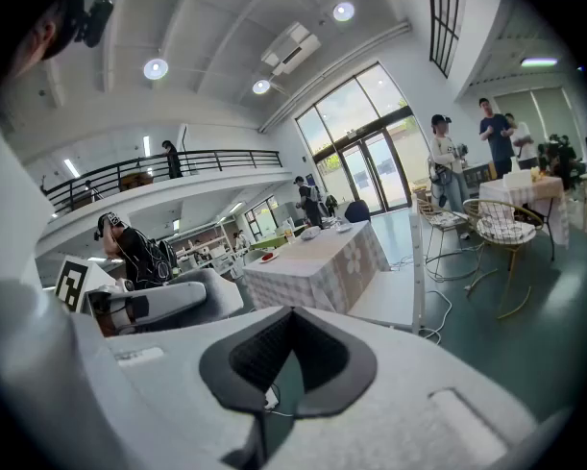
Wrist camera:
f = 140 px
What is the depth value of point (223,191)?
3.77 m
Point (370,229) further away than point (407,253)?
no
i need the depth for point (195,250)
3.09 m
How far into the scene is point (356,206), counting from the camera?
2.10 m
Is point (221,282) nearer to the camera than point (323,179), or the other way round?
point (221,282)
